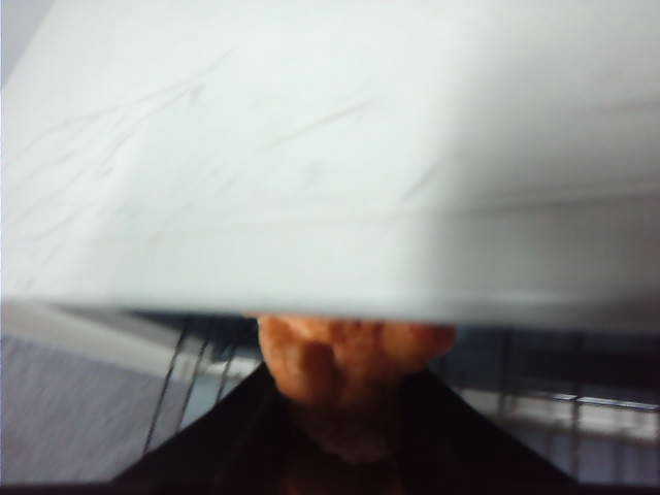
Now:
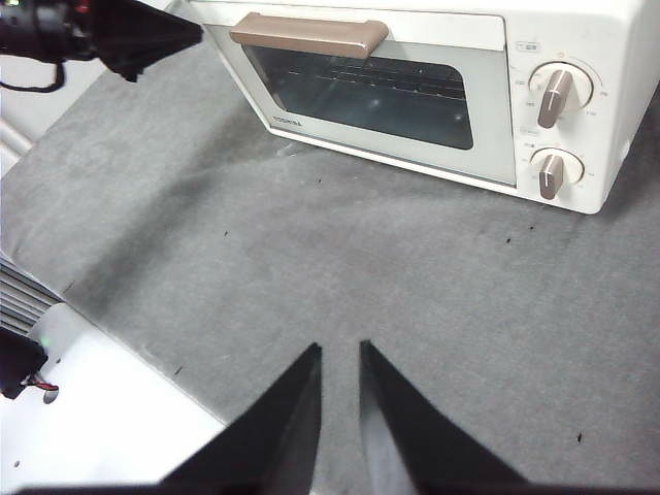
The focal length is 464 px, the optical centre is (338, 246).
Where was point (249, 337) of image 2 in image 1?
out of view
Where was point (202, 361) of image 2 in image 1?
out of view
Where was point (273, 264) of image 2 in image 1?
out of view
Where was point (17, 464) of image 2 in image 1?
out of view
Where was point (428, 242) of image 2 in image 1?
out of view
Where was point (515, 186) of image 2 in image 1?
out of view
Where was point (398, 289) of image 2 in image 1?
out of view
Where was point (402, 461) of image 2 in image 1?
on the gripper
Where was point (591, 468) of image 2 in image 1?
out of view
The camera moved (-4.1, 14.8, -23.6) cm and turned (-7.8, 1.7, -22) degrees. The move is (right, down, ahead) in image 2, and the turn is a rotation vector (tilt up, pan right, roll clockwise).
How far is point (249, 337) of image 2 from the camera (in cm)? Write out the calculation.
Match in image 1: out of view, so can't triangulate
Depth by eye ~ 44.8 cm
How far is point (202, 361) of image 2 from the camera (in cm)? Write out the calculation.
Match in image 1: out of view, so can't triangulate
Depth by eye ~ 45.2 cm
